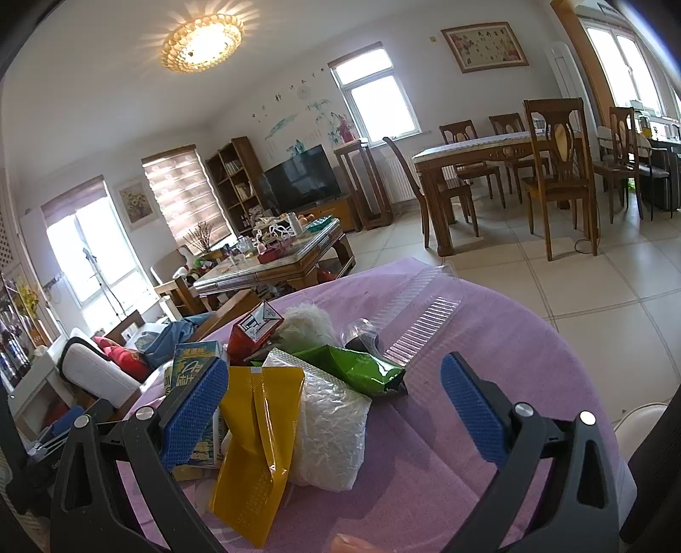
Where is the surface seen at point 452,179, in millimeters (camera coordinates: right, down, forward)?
(1081, -974, 2107)

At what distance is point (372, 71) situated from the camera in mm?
2540

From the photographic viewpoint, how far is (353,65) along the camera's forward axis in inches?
101.42

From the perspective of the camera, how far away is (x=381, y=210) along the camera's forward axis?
10.276ft

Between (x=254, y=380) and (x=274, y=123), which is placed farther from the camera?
(x=274, y=123)

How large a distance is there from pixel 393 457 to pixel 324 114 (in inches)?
152.19

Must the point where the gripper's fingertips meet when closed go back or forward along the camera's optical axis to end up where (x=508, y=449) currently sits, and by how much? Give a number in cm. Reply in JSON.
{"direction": "back", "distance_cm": 7.6}

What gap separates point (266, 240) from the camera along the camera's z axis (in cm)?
232.6

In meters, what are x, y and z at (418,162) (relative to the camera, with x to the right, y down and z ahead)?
(0.596, -0.872, 1.655)

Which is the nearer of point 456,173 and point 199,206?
point 456,173

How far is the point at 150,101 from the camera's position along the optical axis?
2088 mm

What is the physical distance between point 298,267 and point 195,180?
334.1 centimetres

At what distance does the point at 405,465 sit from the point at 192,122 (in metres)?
4.947

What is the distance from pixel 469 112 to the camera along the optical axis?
2.329 m

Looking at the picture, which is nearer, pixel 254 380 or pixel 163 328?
pixel 254 380

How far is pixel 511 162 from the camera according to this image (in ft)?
6.839

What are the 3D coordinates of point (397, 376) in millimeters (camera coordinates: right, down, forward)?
(47, 67, 185)

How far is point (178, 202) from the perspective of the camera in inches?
136.87

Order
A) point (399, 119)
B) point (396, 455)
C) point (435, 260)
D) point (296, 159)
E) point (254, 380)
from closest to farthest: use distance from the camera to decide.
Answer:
point (396, 455), point (254, 380), point (435, 260), point (399, 119), point (296, 159)

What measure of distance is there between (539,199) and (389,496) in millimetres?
1761

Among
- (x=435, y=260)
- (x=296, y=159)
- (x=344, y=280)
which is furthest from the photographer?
(x=296, y=159)

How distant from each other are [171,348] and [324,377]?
3.080ft

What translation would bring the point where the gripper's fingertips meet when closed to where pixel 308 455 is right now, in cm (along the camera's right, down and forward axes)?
(-1.8, 7.3, 1.6)

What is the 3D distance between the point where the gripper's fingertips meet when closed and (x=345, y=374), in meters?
0.081

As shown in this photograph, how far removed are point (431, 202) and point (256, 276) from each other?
1.418 metres

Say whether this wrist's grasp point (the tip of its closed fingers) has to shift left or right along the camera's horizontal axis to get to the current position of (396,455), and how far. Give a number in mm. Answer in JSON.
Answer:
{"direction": "right", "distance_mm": 40}

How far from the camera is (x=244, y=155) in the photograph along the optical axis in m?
3.723
